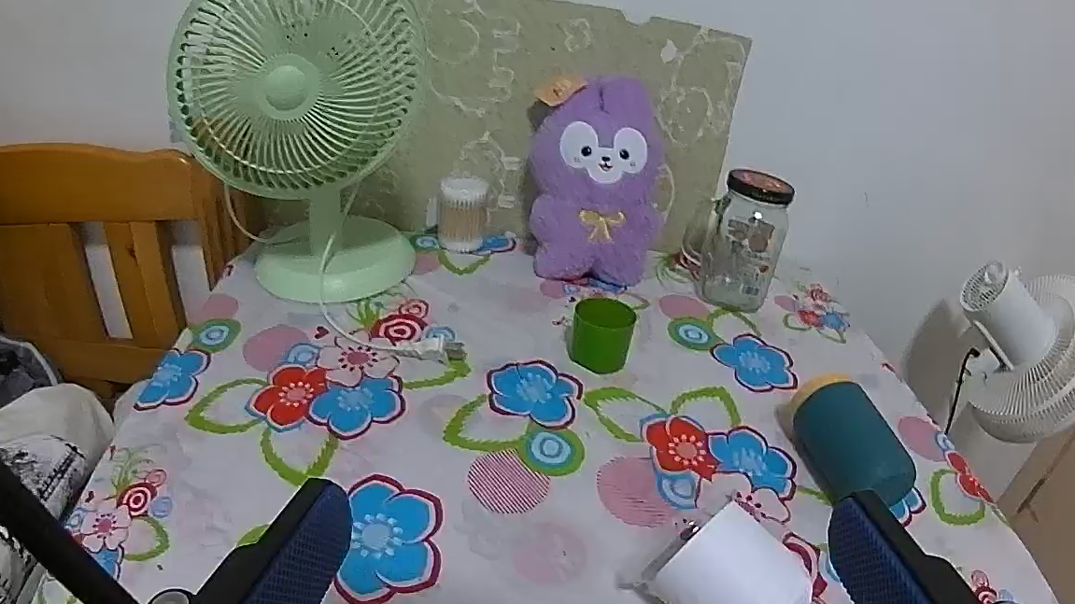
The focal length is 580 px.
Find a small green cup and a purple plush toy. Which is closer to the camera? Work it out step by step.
Small green cup: pixel (604, 324), depth ≈ 50.3 cm
Purple plush toy: pixel (599, 151), depth ≈ 57.1 cm
Compare the depths: 50.3 < 57.1
Closer: small green cup
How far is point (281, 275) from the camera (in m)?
0.507
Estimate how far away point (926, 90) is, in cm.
64.8
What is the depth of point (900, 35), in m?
0.604
